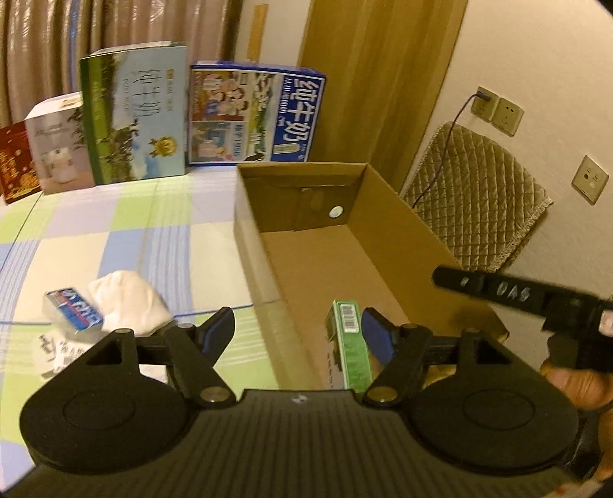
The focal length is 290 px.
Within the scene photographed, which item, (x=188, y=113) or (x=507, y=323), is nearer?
(x=188, y=113)

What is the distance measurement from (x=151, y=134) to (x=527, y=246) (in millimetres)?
939

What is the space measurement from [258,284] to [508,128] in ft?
2.532

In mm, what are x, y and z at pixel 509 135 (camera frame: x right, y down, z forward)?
(580, -299, 592)

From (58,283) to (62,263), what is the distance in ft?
0.132

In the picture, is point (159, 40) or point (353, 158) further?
point (159, 40)

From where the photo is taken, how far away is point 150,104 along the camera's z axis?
424mm

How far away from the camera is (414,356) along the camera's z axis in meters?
0.077

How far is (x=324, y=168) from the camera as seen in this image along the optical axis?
16.54 inches

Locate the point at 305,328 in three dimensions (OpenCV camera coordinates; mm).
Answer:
(8, 110, 358)

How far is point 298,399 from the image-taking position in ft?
0.194

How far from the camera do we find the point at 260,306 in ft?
1.032

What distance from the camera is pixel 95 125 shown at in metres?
0.397

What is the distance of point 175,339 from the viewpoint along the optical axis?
87 millimetres

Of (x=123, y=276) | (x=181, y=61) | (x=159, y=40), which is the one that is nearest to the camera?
(x=123, y=276)

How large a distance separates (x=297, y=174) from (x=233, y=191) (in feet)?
0.613

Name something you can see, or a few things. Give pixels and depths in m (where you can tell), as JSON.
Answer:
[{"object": "printed white packet", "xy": [61, 353]}, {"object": "open cardboard box", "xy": [387, 215], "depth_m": 0.418}, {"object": "blue-and-red packet", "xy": [73, 310], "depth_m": 0.251}, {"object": "white cloth", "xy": [127, 303], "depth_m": 0.284}, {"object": "green carton", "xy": [351, 345]}]

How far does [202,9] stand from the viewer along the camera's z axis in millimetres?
951
